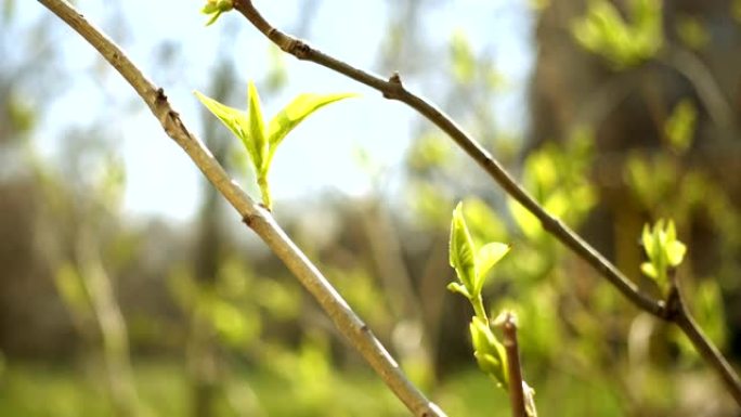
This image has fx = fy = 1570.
From the image, the width of the green leaf @ (463, 250) is estimated at 0.7 centimeters.
Based on the photo, the length of the green leaf @ (463, 250) is estimated at 2.7 centimeters.
